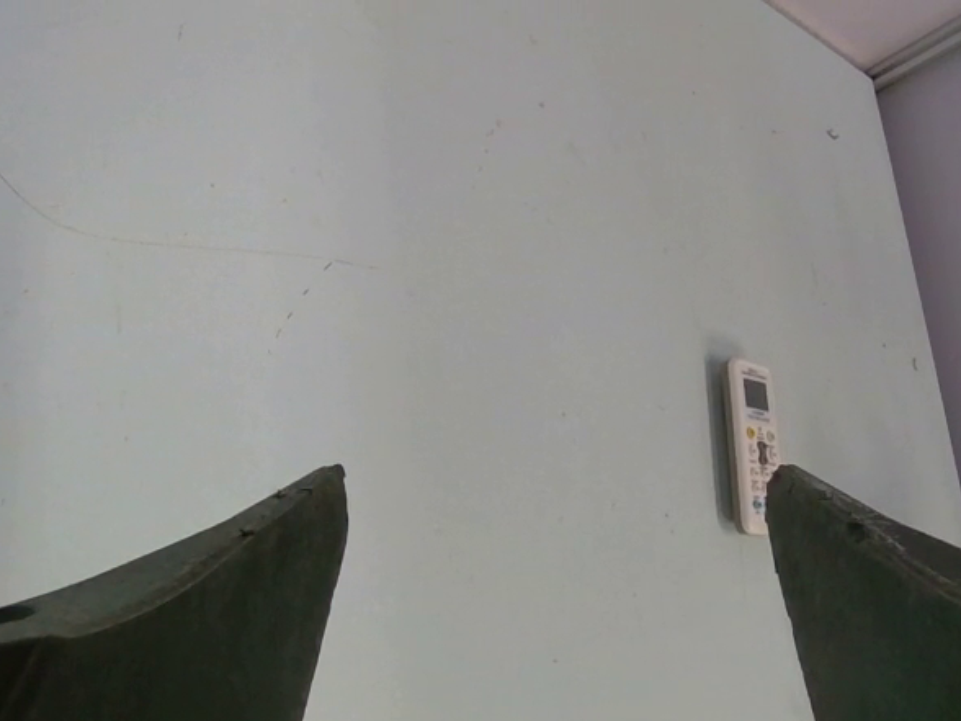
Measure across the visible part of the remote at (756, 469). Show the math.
Real size ≈ 12.9 cm
Endpoints: (748, 362), (761, 533)
Size in the image = √((761 − 748)² + (533 − 362)²) = 171 px
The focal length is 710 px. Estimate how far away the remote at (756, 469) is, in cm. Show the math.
Depth = focal length × real size ÷ size in the image = 710 × 12.9 ÷ 171 = 53.6 cm
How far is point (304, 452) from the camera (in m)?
0.326
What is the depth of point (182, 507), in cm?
28.8
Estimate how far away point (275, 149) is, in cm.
34.7
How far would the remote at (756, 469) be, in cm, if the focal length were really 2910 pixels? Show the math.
Depth = focal length × real size ÷ size in the image = 2910 × 12.9 ÷ 171 = 219.5 cm
